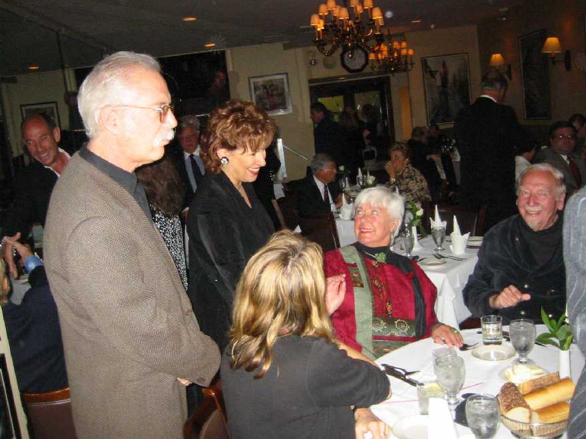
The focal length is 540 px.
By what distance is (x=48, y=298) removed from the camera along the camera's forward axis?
215 cm

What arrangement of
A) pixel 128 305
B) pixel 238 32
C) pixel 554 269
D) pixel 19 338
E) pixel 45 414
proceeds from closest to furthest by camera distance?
1. pixel 128 305
2. pixel 45 414
3. pixel 19 338
4. pixel 554 269
5. pixel 238 32

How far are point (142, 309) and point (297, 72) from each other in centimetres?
1032

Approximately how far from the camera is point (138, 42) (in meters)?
8.88

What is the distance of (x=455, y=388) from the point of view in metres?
1.57

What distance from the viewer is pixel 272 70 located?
11.1m

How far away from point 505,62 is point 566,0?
2876mm

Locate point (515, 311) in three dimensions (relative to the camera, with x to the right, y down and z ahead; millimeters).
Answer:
(1043, 433, 2551)

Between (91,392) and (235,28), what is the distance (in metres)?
8.23

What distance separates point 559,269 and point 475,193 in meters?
2.40

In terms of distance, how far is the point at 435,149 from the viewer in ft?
35.9

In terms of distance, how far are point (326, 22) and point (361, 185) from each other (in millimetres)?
3976

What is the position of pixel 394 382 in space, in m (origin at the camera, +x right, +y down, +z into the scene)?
(0.33, 0.53, 1.76)

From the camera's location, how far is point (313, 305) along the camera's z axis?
4.83ft

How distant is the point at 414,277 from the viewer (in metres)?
2.41

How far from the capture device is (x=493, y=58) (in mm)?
11508

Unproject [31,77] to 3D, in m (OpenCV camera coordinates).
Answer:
(-3.64, -1.98, 7.56)

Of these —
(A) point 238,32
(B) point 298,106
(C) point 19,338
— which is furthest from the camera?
(B) point 298,106

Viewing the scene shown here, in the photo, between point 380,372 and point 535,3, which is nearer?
point 380,372

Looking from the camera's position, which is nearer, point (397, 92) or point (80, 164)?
point (80, 164)

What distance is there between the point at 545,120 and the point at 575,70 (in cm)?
142

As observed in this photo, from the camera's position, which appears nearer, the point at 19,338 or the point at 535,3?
the point at 19,338

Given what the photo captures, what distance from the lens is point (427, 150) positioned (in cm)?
995
